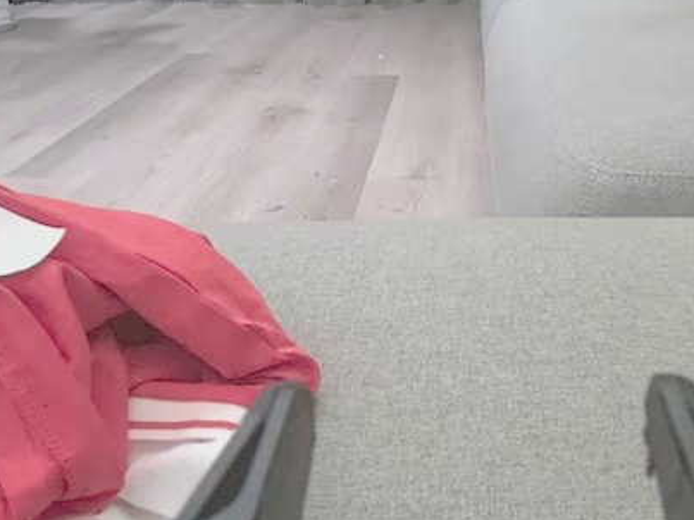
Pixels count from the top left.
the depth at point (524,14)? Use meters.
Estimated at 1.421 m.
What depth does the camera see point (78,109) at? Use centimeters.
Looks like 233.3 cm.
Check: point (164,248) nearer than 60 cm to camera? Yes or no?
yes
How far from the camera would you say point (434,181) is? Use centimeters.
Roughly 170.3 cm.
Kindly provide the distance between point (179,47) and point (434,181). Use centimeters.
That's roughly 163.1 cm.
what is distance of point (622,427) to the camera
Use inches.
Estimated at 11.8 in.
